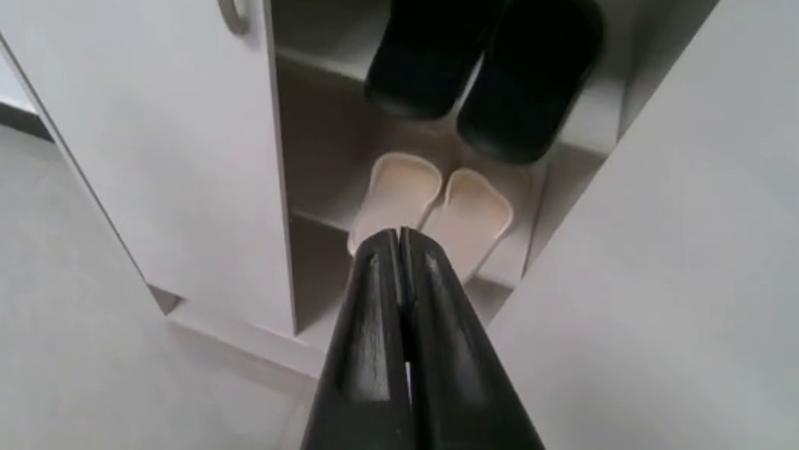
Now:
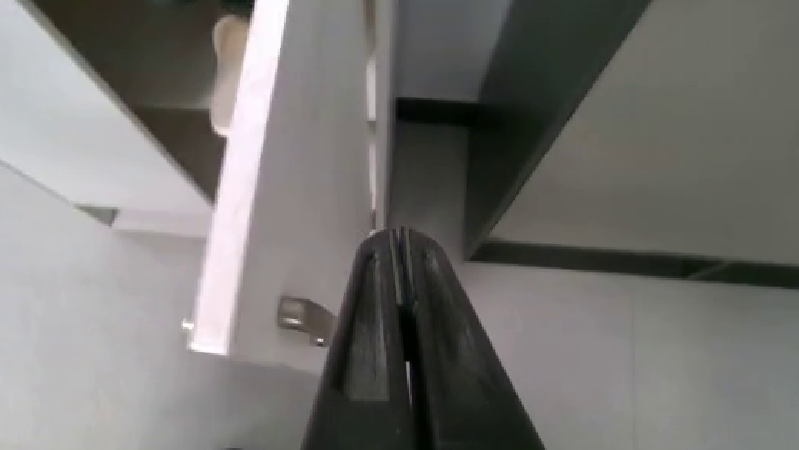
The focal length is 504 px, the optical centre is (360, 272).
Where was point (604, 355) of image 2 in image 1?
out of view
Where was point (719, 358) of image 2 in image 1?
out of view
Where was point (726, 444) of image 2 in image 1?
out of view
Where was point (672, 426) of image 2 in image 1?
out of view
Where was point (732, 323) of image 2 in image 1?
out of view
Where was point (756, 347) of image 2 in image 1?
out of view
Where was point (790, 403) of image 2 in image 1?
out of view
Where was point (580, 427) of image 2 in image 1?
out of view
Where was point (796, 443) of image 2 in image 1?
out of view
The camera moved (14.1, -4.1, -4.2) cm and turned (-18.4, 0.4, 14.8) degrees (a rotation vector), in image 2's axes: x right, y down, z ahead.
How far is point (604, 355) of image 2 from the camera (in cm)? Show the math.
Same point in image 1: out of view, so can't triangulate
Depth: about 97.0 cm
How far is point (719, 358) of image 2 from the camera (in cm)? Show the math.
Same point in image 1: out of view, so can't triangulate
Depth: about 96.5 cm
